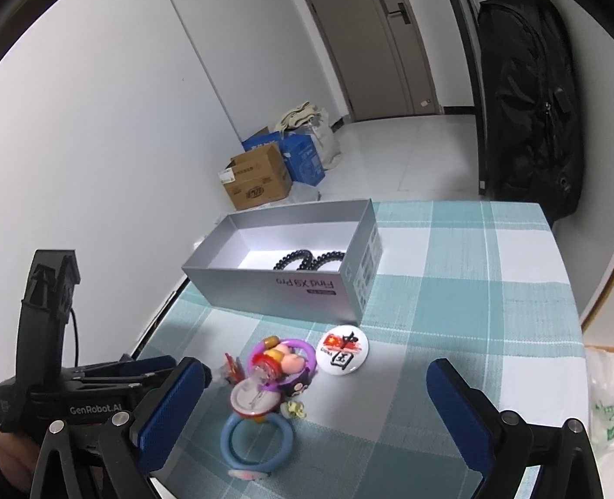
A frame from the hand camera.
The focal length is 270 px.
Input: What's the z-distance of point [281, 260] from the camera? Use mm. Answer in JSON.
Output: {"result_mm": 302}
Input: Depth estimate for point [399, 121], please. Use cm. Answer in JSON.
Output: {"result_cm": 202.5}
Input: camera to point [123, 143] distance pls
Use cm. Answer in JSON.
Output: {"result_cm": 80.1}
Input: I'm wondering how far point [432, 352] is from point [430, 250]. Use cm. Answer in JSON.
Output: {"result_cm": 11.2}
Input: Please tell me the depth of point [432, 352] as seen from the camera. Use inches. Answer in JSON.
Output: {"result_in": 6.5}
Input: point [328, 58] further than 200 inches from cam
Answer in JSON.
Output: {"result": false}
